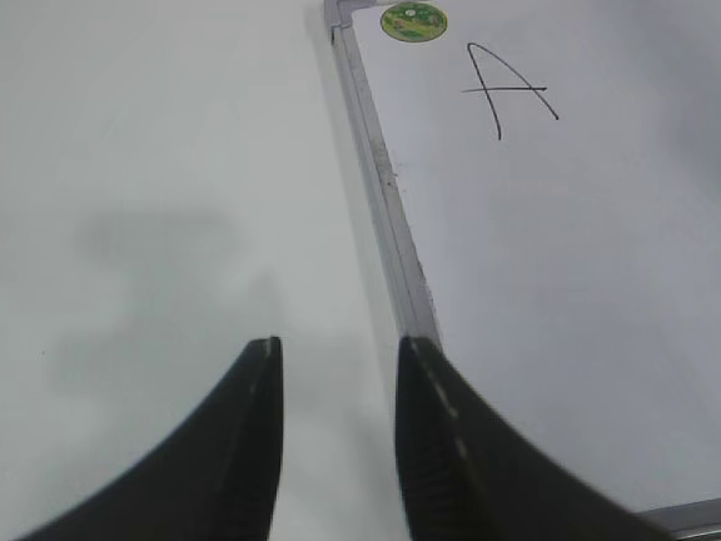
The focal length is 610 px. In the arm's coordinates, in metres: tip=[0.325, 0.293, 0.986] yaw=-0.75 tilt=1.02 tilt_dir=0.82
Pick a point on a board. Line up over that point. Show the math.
Board: at (541, 241)
Going straight down, the gripper lands: below the picture
Offset right in the picture ≈ 0.137 m
Offset up in the picture ≈ 0.195 m
Picture right, in the arm's axes = (cos(yaw), sin(yaw)) = (cos(-0.75), sin(-0.75)) = (0.732, -0.682)
Picture up, in the arm's axes = (-sin(yaw), cos(yaw)) = (0.682, 0.732)
Move = offset right × picture right + offset up × picture up = 0.137 × (0.732, -0.682) + 0.195 × (0.682, 0.732) = (0.233, 0.049) m
New position = tip + move = (0.325, 0.293) + (0.233, 0.049) = (0.558, 0.342) m
Distance to move = √(0.233² + 0.049²) = 0.238 m
Lined up before moving (within 0.02 m)? 0.238 ≥ 0.02, so no
